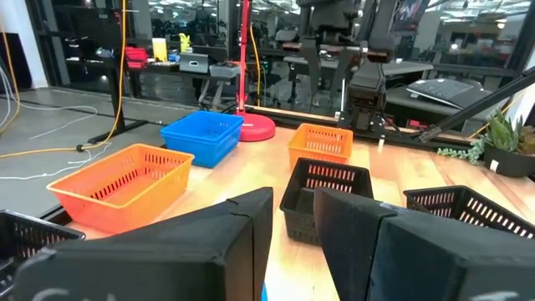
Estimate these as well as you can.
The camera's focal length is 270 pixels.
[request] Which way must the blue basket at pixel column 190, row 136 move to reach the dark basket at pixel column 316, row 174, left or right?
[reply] Right.
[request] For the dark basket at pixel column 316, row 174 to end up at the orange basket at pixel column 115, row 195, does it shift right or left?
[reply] Left.
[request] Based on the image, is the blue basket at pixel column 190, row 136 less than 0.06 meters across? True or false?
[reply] False.
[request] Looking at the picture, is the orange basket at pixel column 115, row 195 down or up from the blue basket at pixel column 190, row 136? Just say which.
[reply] Down.
